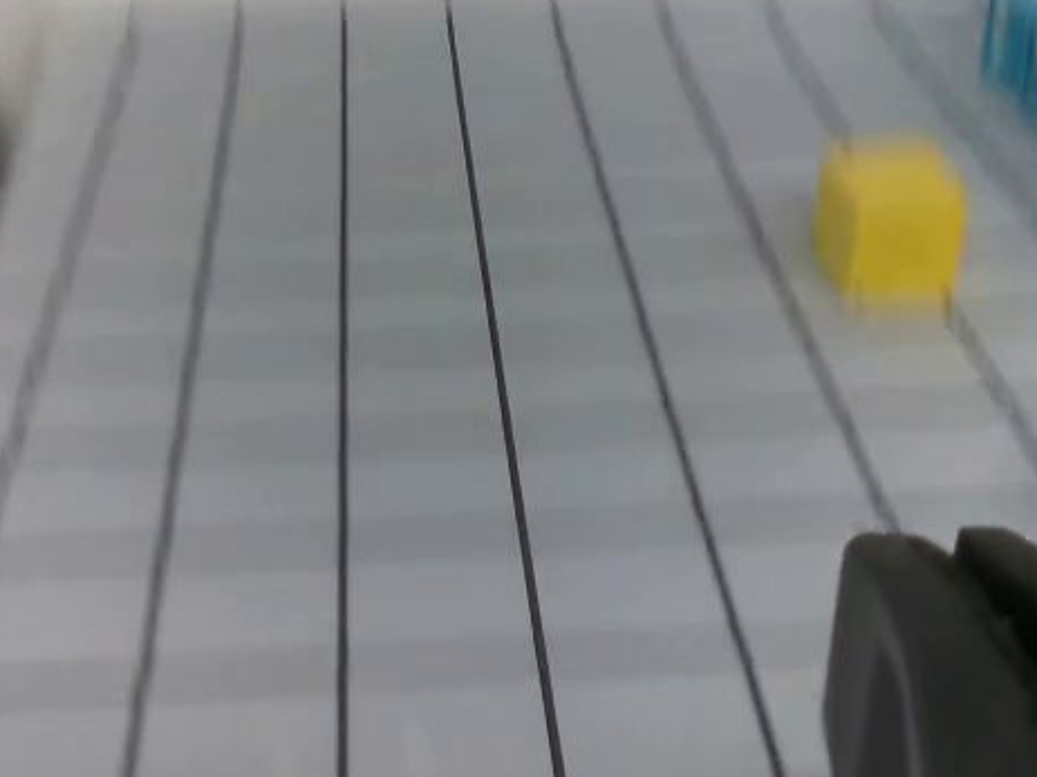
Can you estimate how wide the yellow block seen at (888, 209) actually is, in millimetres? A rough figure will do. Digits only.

52

